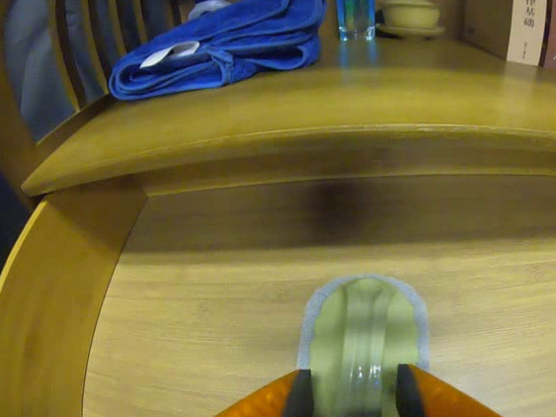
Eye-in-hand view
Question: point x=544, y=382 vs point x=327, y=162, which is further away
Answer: Point x=327, y=162.

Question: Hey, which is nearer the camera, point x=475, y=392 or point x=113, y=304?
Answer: Point x=475, y=392.

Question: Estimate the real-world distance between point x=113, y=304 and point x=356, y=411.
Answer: ~22.6 centimetres.

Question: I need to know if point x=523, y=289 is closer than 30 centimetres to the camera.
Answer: Yes.

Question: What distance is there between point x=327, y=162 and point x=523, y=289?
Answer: ~20.4 centimetres.

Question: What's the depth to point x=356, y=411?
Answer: ~11.9 centimetres.

